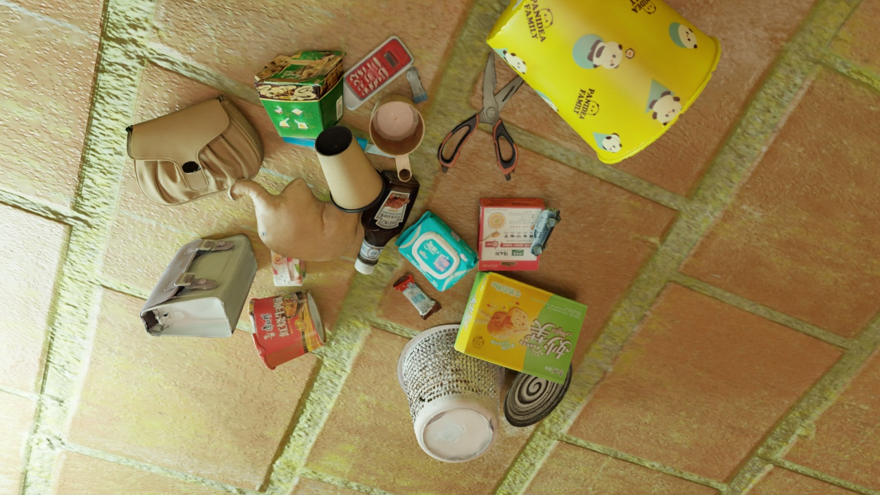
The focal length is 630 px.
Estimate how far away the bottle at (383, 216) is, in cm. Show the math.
Edges: (401, 179), (360, 272)
Real span: about 17.9 cm
Span in the image = sqrt((401 - 360)^2 + (272 - 179)^2) = 102 px
Distance from the camera = focal length * real span / span in the image = 630 * 17.9 / 102 = 110.6 cm
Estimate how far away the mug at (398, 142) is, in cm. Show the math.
Edges: (399, 95), (400, 180)
Real span: about 13.5 cm
Span in the image = sqrt((400 - 399)^2 + (180 - 95)^2) = 85 px
Distance from the camera = focal length * real span / span in the image = 630 * 13.5 / 85 = 100.1 cm
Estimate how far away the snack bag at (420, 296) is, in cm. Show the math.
Edges: (399, 277), (433, 313)
Real span: about 9.3 cm
Span in the image = sqrt((433 - 399)^2 + (313 - 277)^2) = 50 px
Distance from the camera = focal length * real span / span in the image = 630 * 9.3 / 50 = 117.2 cm
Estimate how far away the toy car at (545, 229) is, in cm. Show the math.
Edges: (555, 208), (531, 253)
Real span: about 8.8 cm
Span in the image = sqrt((555 - 531)^2 + (253 - 208)^2) = 51 px
Distance from the camera = focal length * real span / span in the image = 630 * 8.8 / 51 = 108.7 cm
